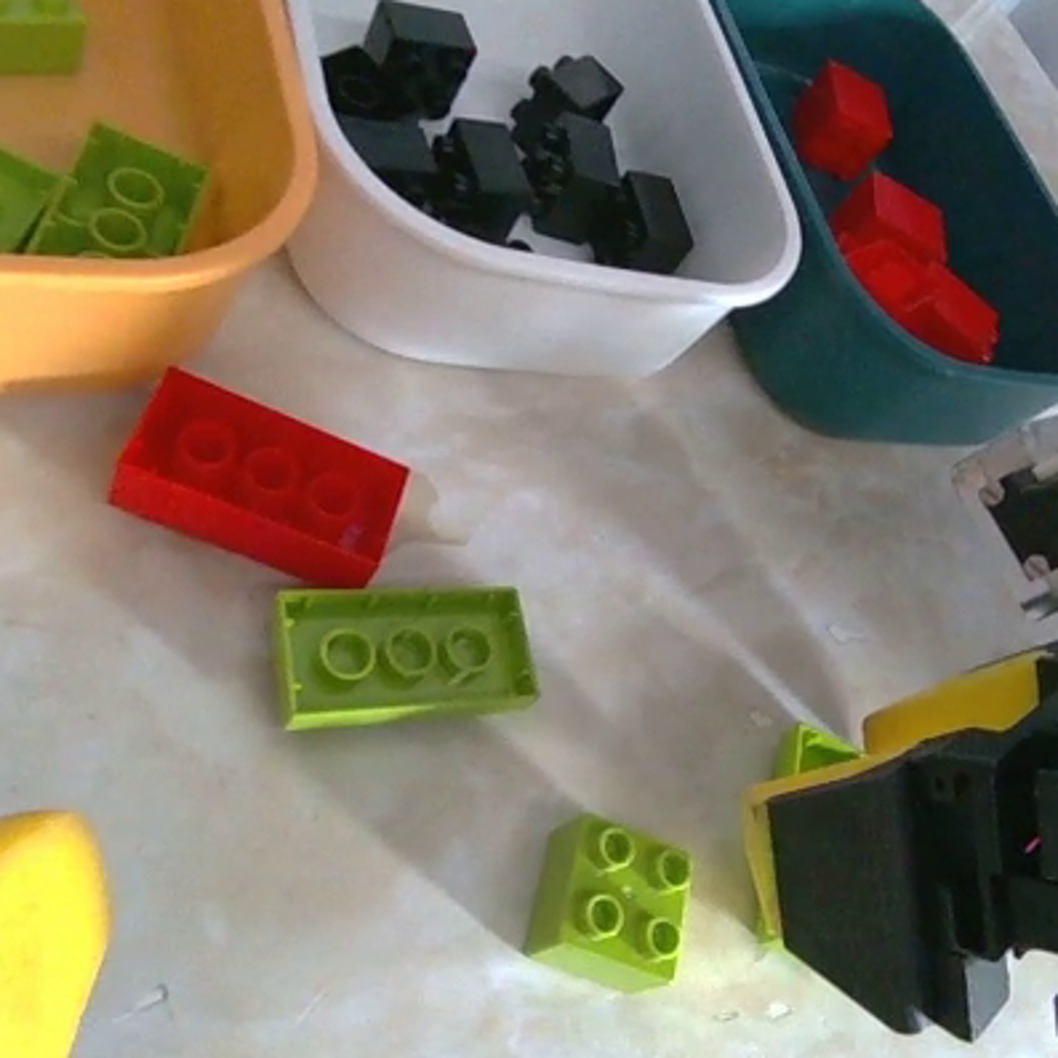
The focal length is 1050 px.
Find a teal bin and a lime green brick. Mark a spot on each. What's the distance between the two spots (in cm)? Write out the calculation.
Teal bin: pixel (800, 3), depth ≈ 49.3 cm
Lime green brick: pixel (366, 656), depth ≈ 25.4 cm
Gap across the image ≈ 30.8 cm
Depth gap = 49.3 − 25.4 = 23.9 cm
Total distance = √(gap across the image² + depth gap²) = √(30.8² + 23.9²) = 39.0 cm
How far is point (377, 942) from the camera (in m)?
0.233
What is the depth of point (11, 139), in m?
0.283
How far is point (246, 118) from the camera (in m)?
0.276
